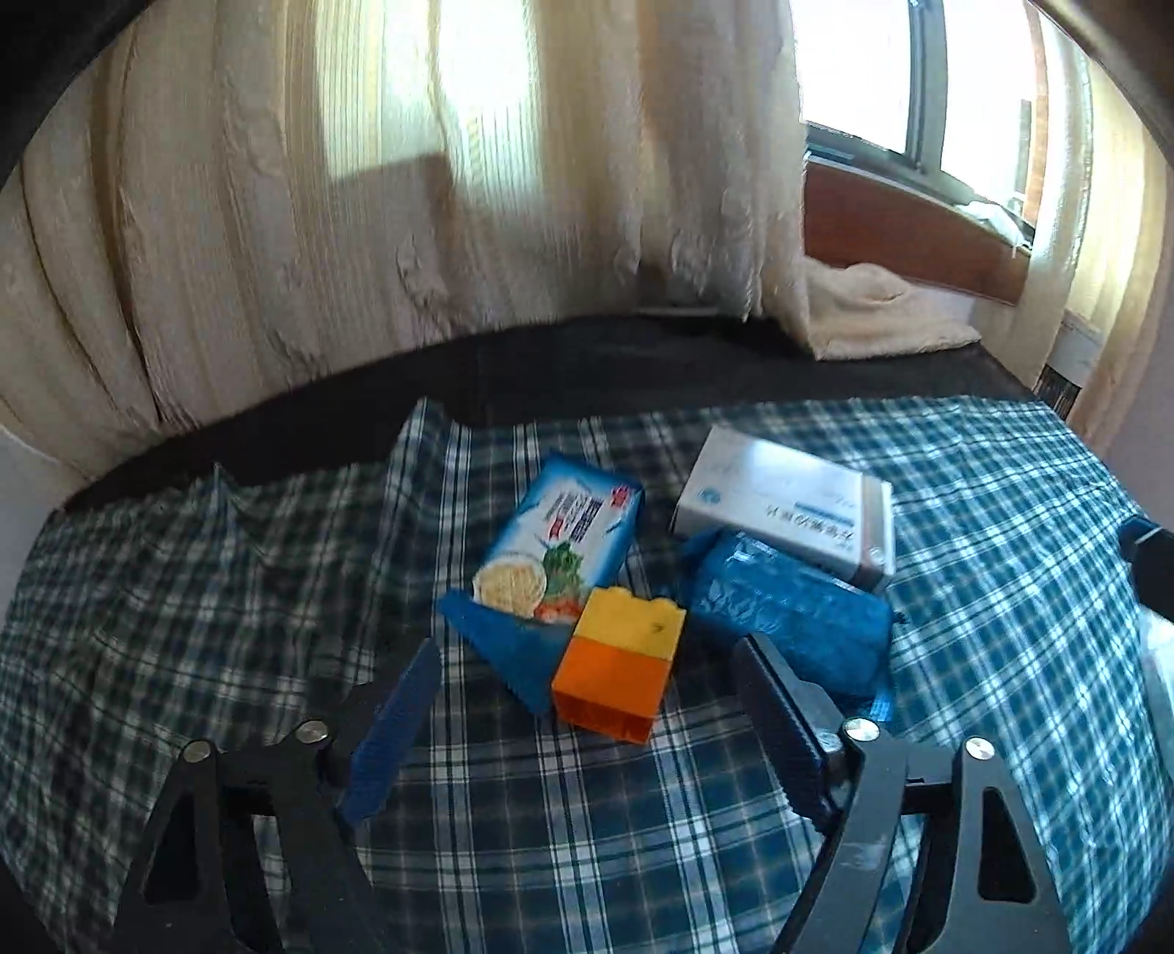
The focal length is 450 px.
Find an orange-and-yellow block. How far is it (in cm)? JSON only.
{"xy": [621, 672], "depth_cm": 12.9}
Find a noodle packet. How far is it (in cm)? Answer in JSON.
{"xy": [562, 544], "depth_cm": 17.6}
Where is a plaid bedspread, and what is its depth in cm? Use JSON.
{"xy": [221, 588], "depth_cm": 18.3}
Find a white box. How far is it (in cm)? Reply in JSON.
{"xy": [789, 507], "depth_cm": 18.7}
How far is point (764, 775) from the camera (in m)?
0.129
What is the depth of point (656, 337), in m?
0.325
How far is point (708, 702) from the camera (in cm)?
15.0
